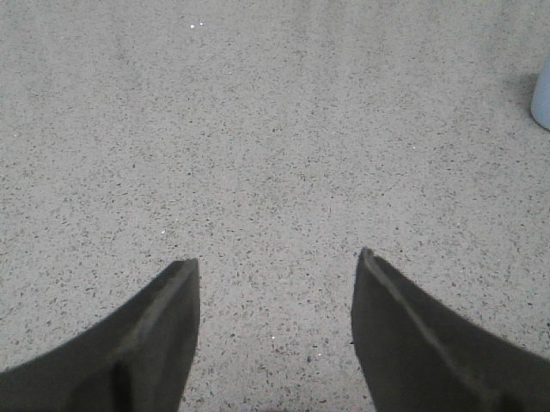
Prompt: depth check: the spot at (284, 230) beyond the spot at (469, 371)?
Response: Yes.

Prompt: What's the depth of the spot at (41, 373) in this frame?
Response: 6.6 centimetres.

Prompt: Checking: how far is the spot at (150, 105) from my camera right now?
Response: 41.3 centimetres.

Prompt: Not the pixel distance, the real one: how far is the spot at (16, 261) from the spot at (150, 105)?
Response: 18.3 centimetres.

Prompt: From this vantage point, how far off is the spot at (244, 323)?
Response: 27.6 centimetres.

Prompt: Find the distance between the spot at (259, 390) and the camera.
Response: 25.0 centimetres.

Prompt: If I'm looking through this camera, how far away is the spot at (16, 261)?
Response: 30.6 centimetres.

